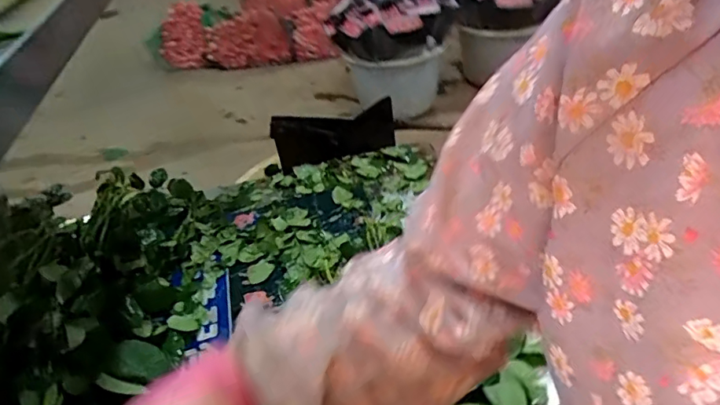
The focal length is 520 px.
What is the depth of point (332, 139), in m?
1.056
